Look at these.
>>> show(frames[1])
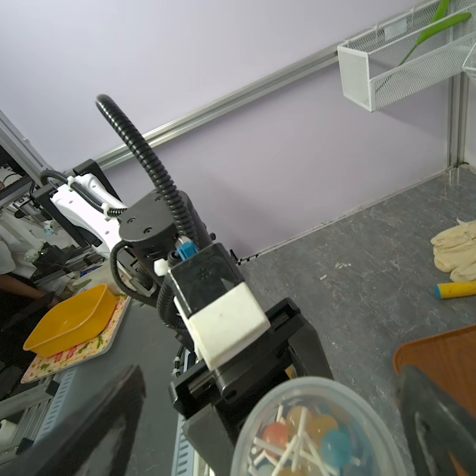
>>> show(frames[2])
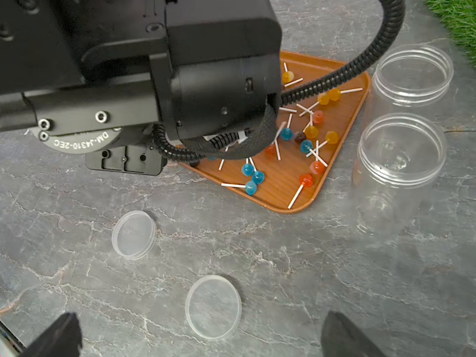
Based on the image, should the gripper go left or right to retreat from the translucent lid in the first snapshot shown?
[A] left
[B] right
[A]
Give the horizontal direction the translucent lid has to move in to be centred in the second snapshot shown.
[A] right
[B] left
[A]
